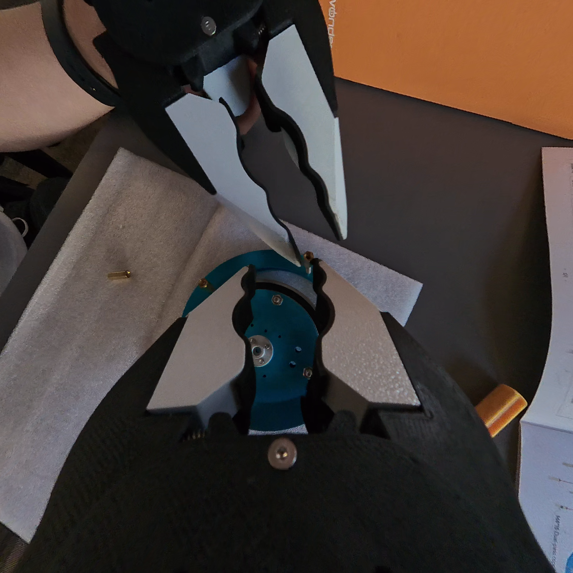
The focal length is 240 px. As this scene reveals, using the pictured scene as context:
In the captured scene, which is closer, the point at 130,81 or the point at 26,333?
the point at 130,81

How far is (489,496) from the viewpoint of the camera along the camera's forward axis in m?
0.047

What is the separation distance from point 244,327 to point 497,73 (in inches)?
9.16

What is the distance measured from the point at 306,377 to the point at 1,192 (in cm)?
74.0

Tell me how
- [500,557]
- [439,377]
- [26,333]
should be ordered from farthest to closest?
1. [26,333]
2. [439,377]
3. [500,557]

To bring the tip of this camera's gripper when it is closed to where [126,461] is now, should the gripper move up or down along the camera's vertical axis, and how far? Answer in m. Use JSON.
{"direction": "down", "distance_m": 0.051}

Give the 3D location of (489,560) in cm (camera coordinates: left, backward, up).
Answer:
(-3.2, -3.8, -4.3)

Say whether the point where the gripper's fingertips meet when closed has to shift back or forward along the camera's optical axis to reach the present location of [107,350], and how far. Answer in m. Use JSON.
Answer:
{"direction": "forward", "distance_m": 0.040}

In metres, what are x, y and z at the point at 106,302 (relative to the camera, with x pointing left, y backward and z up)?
(0.148, -0.199, -0.013)

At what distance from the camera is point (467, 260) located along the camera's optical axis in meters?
0.181

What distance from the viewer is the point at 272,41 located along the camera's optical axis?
0.107 m

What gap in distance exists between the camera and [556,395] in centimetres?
15.7

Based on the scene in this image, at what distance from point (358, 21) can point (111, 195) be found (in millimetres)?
230

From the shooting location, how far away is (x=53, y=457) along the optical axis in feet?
0.613

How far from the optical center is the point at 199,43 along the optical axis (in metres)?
0.100

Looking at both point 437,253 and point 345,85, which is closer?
point 437,253

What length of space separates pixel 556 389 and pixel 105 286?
336 mm

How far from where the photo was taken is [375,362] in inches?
2.94

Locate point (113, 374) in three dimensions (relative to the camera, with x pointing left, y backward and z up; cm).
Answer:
(13.7, -19.0, -6.9)

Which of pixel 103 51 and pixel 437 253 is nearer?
pixel 103 51

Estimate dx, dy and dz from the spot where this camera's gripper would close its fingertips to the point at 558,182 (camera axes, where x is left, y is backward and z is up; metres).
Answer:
(-0.202, -0.024, 0.064)

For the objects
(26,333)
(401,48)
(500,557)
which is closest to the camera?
(500,557)

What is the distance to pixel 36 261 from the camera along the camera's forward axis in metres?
0.213

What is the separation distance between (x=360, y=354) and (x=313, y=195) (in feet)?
0.505

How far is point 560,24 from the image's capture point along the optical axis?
0.423 ft

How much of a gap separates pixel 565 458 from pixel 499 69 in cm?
26.0

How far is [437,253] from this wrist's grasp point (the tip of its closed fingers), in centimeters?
12.1
